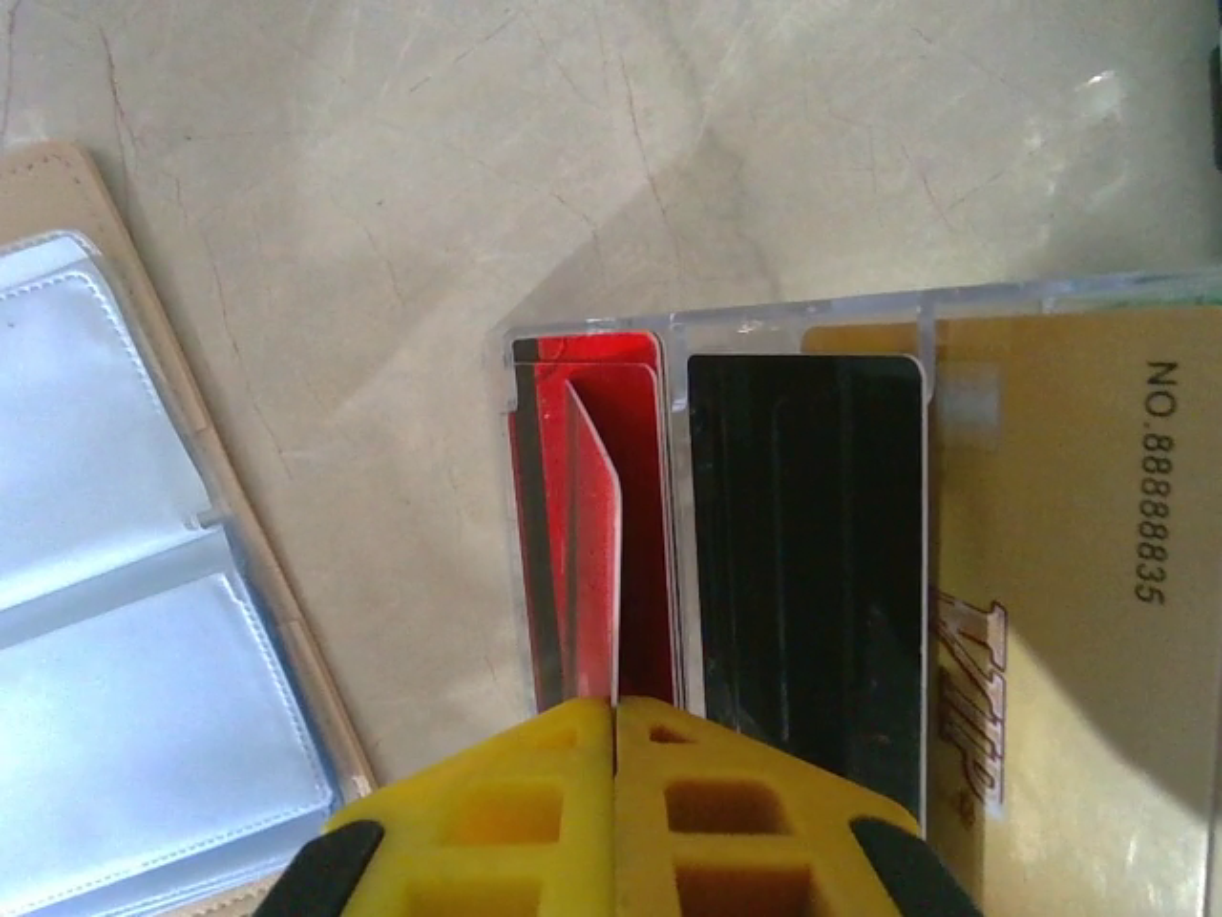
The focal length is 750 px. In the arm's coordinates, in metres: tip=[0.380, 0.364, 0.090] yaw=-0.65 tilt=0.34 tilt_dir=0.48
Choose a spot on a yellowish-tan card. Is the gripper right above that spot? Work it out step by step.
Yellowish-tan card: pixel (1075, 467)
Spot straight below the gripper: (585, 646)
Gap right in the image ≈ 0.048 m
Gap up in the image ≈ 0.035 m
Image right, in the arm's axes = (cos(yaw), sin(yaw)) = (cos(-0.65), sin(-0.65)) = (0.796, -0.605)
Image up, in the arm's axes = (-sin(yaw), cos(yaw)) = (0.605, 0.796)
Move = gap right × image right + gap up × image up = 0.048 × (0.796, -0.605) + 0.035 × (0.605, 0.796) = (0.059, -0.001) m
New position = tip + move = (0.380, 0.364) + (0.059, -0.001) = (0.439, 0.363) m
Length of the move = √(0.059² + (-0.001)²) = 0.059 m
Lined up (within 0.02 m)? 0.059 ≥ 0.02, so no
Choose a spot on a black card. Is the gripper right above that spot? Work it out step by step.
Black card: pixel (808, 444)
Spot straight below the gripper: (585, 646)
Gap right in the image ≈ 0.029 m
Gap up in the image ≈ 0.035 m
Image right, in the arm's axes = (cos(yaw), sin(yaw)) = (cos(-0.65), sin(-0.65)) = (0.796, -0.605)
Image up, in the arm's axes = (-sin(yaw), cos(yaw)) = (0.605, 0.796)
Move = gap right × image right + gap up × image up = 0.029 × (0.796, -0.605) + 0.035 × (0.605, 0.796) = (0.044, 0.010) m
New position = tip + move = (0.380, 0.364) + (0.044, 0.010) = (0.424, 0.374) m
Length of the move = √(0.044² + 0.010²) = 0.045 m
Lined up (within 0.02 m)? 0.045 ≥ 0.02, so no
